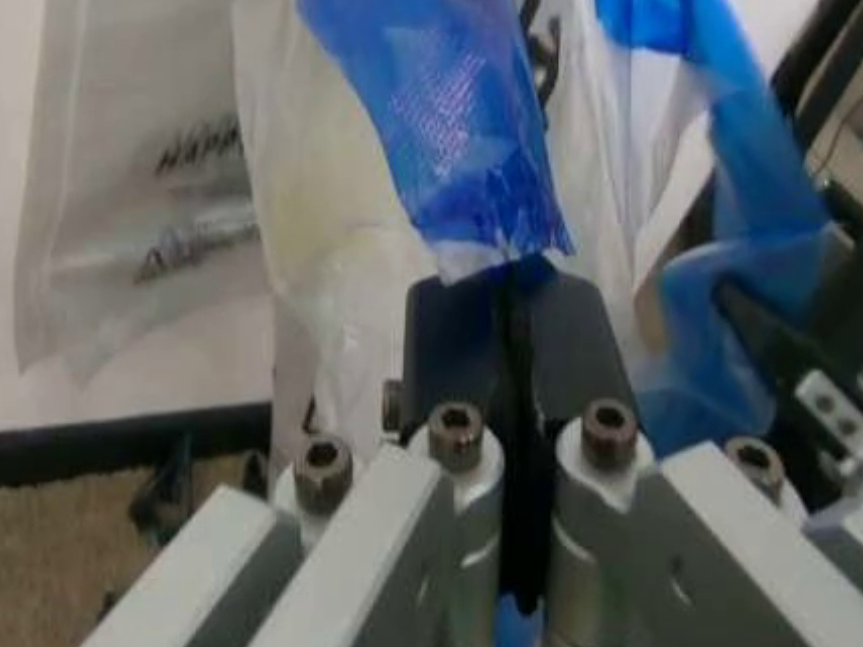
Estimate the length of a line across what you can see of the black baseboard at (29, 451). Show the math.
Real size ~ 4.2 cm
Endpoints: (27, 431), (34, 483)
Size in pixels = sqrt((34 - 27)**2 + (483 - 431)**2) = 52 px
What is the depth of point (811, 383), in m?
0.238
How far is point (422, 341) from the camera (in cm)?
10.6
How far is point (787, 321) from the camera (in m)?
0.241
